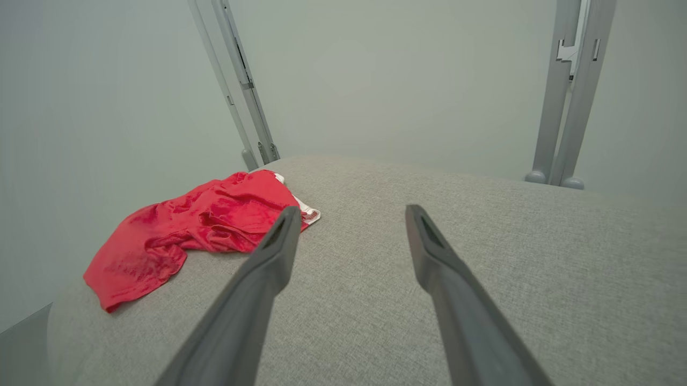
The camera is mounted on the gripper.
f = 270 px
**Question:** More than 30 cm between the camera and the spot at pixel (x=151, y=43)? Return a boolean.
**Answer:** true

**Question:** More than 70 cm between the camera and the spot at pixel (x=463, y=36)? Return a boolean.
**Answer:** false

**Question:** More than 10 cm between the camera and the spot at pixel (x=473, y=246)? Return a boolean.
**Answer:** true

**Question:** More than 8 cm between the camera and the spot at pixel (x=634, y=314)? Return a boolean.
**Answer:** true

